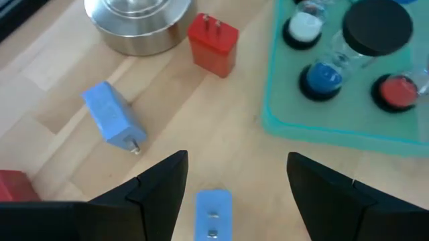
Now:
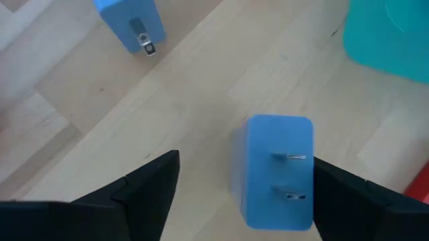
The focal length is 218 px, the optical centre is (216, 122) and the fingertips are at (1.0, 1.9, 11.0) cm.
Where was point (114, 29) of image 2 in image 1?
[115, 144]
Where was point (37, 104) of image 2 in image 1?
[71, 188]
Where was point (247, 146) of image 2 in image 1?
[196, 209]
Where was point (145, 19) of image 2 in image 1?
[133, 135]
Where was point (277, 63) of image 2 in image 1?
[220, 144]
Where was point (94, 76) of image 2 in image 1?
[105, 168]
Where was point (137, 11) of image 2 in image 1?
[129, 132]
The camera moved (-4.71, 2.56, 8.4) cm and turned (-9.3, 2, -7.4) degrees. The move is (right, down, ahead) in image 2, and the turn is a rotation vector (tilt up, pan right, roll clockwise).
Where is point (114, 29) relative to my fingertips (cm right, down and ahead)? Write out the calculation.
Match in image 1: (115, 144)
Lens distortion: small
With the camera's turn undone = (115, 144) rotated by (9.3, -2, 7.4) degrees = (106, 95)
Shift in y = 95 − 29 = 66 px
Pixels from centre = 95 − 122 = -27 px
Depth = (focal length × move down − pixels from centre × move ahead) / shift = (218 × 2.56 − (-27) × 8.4) / 66 = (558.08 − (-226.8)) / 66 = 784.88 / 66 = 11.9 cm
Right of the camera = (x − centre x) × depth / focal length = (114 − 216) × 11.9 / 218 = -5.6 cm
Down from the camera = (y − centre y) × depth / focal length = (29 − 122) × 11.9 / 218 = -5.1 cm
From the fingertips = (right, down, depth) − fingertips = (-5.6, -5.1, 11.9) − (1.0, 1.9, 11.0) = (-6.6, -7.0, 0.9) cm
Between the fingers? no
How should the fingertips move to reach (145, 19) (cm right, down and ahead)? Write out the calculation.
Match in image 1: (133, 135)
Lens distortion: small
With the camera's turn undone = (133, 135) rotated by (9.3, -2, 7.4) degrees = (125, 88)
Shift in y = 88 − 19 = 69 px
Pixels from centre = 88 − 122 = -34 px
Depth = (focal length × move down − pixels from centre × move ahead) / shift = (218 × 2.56 − (-34) × 8.4) / 69 = (558.08 − (-285.6)) / 69 = 843.68 / 69 = 12.2 cm
Right of the camera = (x − centre x) × depth / focal length = (145 − 216) × 12.2 / 218 = -4.0 cm
Down from the camera = (y − centre y) × depth / focal length = (19 − 122) × 12.2 / 218 = -5.8 cm
From the fingertips = (right, down, depth) − fingertips = (-4.0, -5.8, 12.2) − (1.0, 1.9, 11.0) = (-5.0, -7.7, 1.2) cm
Between the fingers? no
